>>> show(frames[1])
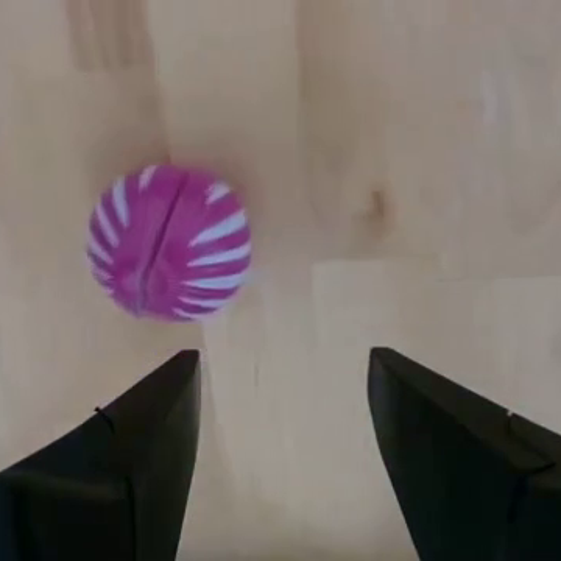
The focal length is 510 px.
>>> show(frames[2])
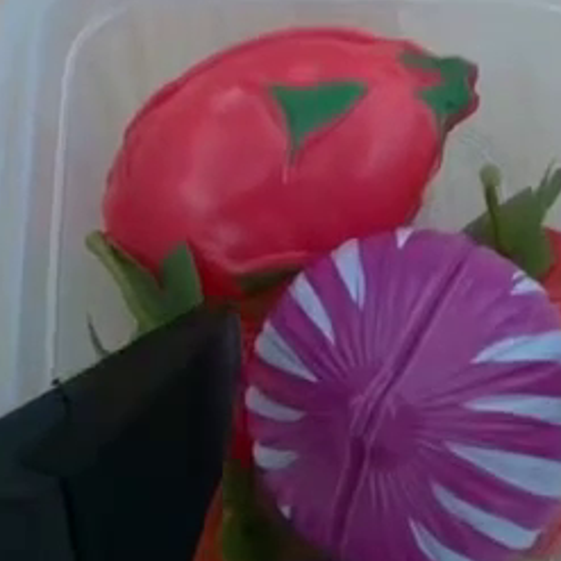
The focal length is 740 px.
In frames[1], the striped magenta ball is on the left.
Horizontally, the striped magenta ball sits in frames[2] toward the right.
